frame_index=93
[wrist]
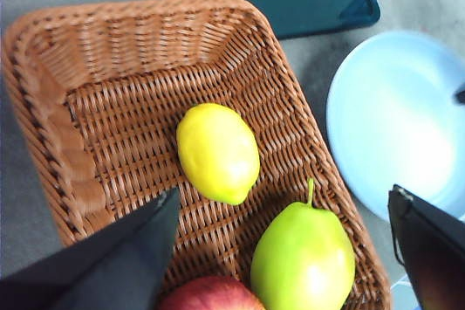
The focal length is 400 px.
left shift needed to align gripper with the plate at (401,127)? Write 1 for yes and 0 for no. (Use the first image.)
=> 0
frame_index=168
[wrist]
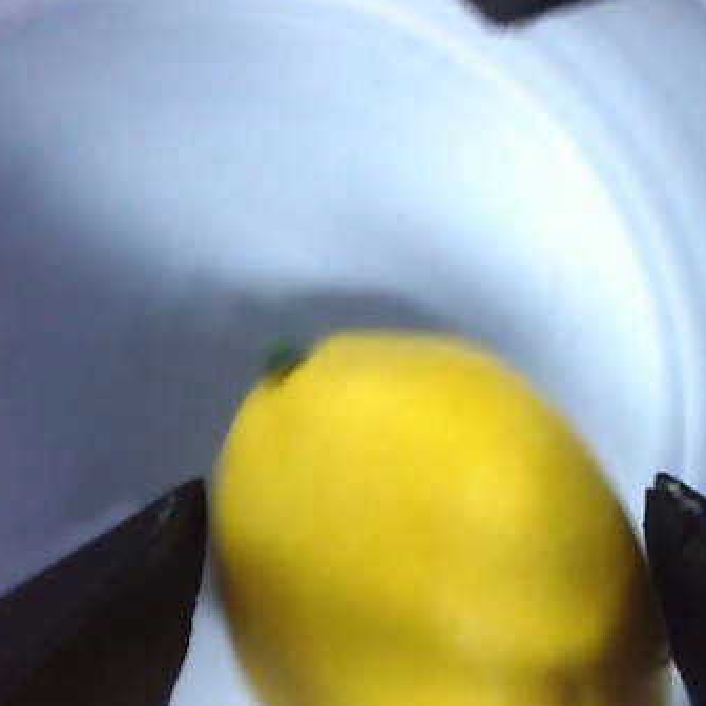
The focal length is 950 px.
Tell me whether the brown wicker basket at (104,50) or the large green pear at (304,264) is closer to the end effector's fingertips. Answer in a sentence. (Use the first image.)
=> That would be the large green pear.
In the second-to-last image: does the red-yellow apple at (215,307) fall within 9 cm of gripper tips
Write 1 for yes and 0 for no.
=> 0
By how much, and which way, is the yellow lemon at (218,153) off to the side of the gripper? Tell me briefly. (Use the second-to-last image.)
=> 4.7 cm to the left, more or less.
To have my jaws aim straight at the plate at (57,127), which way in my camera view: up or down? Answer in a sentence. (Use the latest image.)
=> Go up to aim at the plate at (57,127).
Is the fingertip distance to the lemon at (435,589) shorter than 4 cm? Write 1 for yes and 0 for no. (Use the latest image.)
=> 1
